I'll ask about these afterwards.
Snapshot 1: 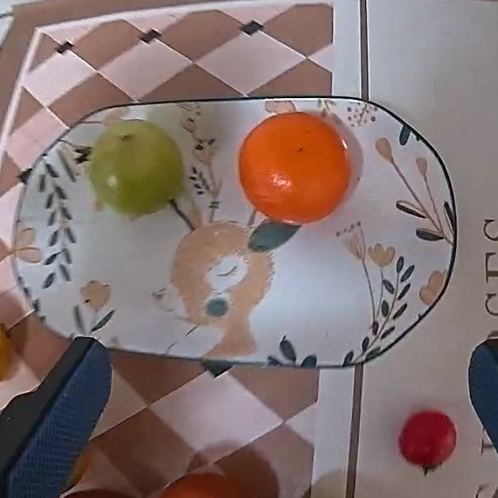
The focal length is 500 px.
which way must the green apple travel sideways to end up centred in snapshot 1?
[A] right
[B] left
[A] right
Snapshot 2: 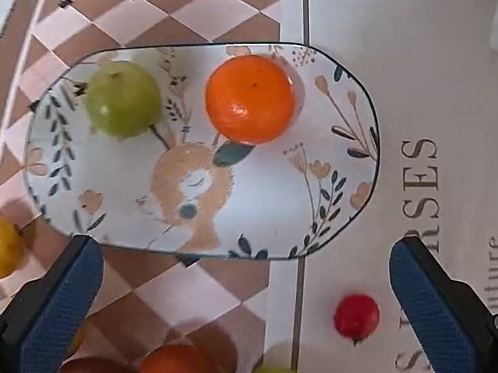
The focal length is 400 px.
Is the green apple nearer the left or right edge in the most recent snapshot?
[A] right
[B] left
[B] left
